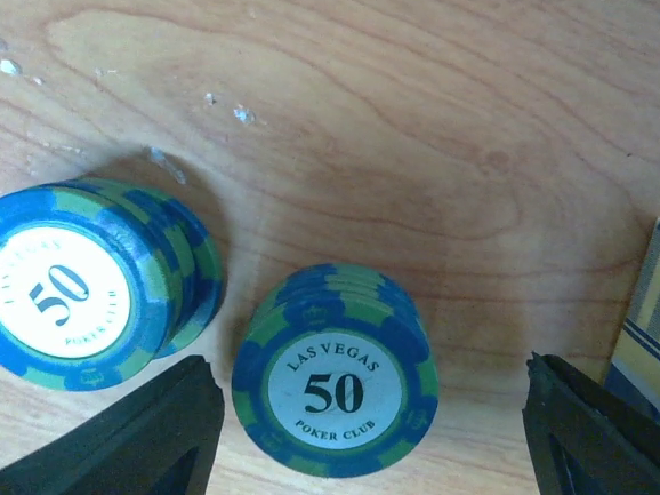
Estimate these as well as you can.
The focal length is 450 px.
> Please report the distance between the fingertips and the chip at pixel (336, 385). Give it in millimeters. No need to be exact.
13
